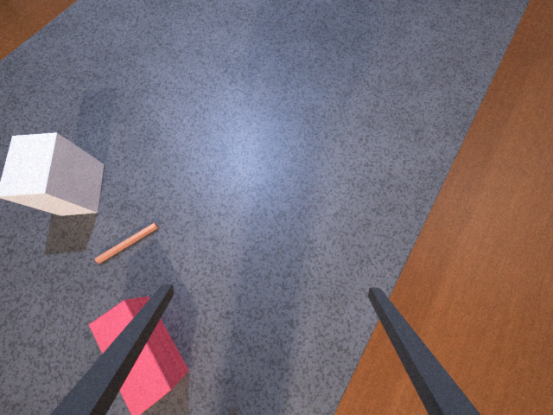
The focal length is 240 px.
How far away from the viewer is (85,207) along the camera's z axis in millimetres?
268

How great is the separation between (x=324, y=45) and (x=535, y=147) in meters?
1.66

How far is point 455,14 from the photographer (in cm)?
38.9

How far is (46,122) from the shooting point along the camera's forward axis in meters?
0.32

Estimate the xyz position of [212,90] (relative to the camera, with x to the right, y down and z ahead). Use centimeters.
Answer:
(-9.3, -16.8, 34.0)

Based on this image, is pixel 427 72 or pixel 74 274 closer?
pixel 74 274

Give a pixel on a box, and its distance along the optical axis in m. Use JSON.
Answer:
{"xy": [51, 175], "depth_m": 0.228}

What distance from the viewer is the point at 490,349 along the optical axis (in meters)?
1.03

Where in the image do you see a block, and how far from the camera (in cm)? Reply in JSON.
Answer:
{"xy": [151, 363], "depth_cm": 20.3}

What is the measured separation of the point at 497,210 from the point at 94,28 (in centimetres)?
166.8

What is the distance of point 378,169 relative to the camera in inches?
12.09

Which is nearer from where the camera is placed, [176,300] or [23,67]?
[176,300]

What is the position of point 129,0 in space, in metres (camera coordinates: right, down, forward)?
(-0.243, -0.341, 0.389)

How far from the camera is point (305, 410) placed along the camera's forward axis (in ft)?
0.76

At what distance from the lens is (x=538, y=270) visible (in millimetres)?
1124

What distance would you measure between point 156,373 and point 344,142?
32.1 centimetres

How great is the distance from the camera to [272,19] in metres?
0.38

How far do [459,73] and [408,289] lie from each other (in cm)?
99.7

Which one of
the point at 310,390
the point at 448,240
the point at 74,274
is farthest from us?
the point at 448,240
